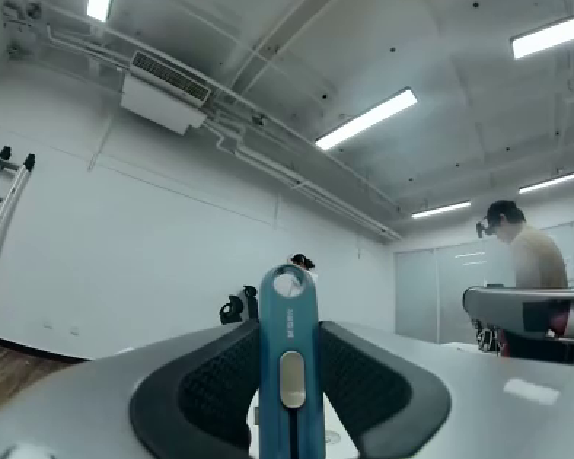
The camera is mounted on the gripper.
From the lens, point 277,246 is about 12.36 m away.
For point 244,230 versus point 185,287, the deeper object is point 244,230.
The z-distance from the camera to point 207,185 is 10.44 m.
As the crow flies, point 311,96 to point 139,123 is 8.15 m.
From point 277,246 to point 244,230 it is 2.20 m.
